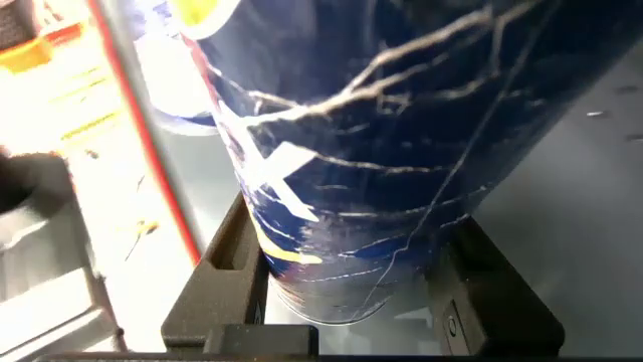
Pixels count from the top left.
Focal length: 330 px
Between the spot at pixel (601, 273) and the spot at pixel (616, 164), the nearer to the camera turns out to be the spot at pixel (601, 273).
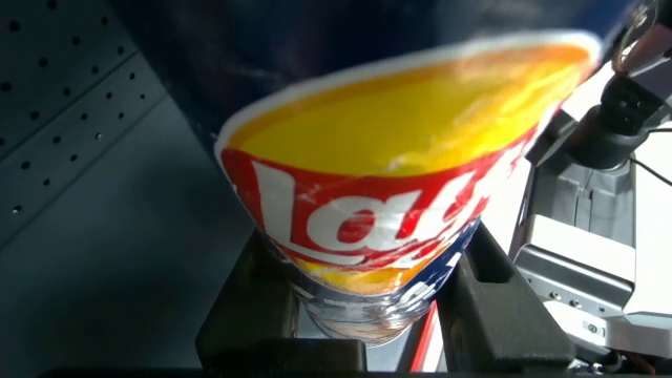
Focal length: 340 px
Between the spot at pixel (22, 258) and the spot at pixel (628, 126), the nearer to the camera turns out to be the spot at pixel (22, 258).
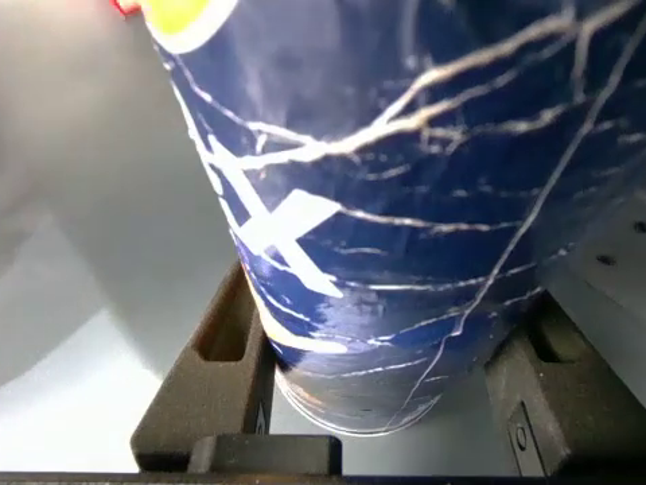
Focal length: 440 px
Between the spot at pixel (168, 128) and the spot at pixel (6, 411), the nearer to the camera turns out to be the spot at pixel (6, 411).
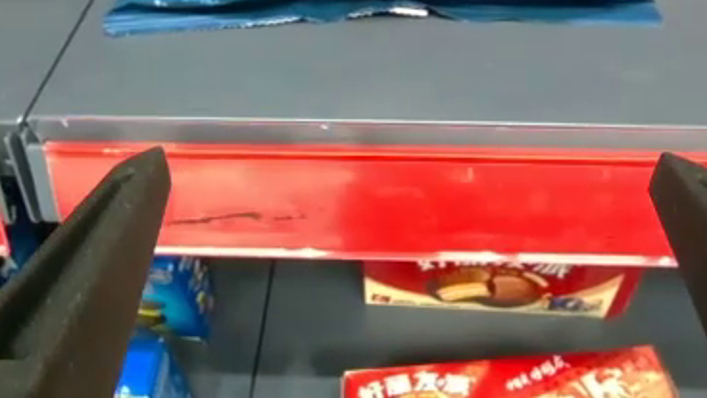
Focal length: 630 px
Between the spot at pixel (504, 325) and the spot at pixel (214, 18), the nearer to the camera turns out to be the spot at pixel (214, 18).
